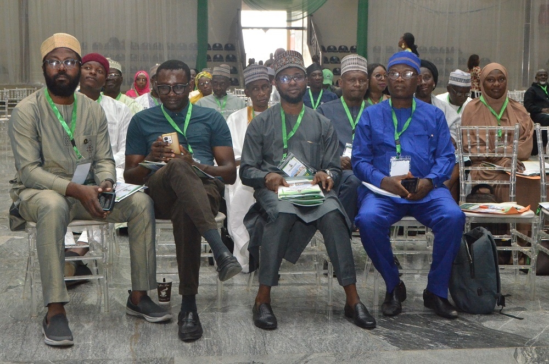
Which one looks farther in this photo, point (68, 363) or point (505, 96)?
point (505, 96)

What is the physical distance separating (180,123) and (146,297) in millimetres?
1048

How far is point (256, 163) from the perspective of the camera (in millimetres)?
3688

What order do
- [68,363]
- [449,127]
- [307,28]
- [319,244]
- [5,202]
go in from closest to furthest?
[68,363], [319,244], [449,127], [5,202], [307,28]

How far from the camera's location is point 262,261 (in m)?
3.36

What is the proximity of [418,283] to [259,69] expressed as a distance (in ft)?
6.38

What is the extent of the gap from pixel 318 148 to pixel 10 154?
26.9 feet

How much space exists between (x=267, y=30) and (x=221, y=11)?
225cm

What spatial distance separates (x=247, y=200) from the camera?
4188mm

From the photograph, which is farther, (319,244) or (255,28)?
(255,28)

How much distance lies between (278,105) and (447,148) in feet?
3.51

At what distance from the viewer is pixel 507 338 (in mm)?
3096

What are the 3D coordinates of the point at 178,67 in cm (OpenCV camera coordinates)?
(-56, -66, 358)

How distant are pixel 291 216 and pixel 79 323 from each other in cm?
126

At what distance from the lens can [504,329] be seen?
3232mm

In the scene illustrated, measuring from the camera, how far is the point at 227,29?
17.8 meters

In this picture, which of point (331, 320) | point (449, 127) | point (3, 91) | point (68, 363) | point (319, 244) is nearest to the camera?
point (68, 363)

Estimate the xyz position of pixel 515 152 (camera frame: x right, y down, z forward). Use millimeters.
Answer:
(1601, -195, 4086)

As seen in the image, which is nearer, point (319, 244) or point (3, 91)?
point (319, 244)

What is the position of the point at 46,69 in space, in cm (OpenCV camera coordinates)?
(-125, -61, 336)

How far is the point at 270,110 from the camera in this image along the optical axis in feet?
12.5

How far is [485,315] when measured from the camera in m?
3.46

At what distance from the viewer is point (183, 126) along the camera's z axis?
3691mm
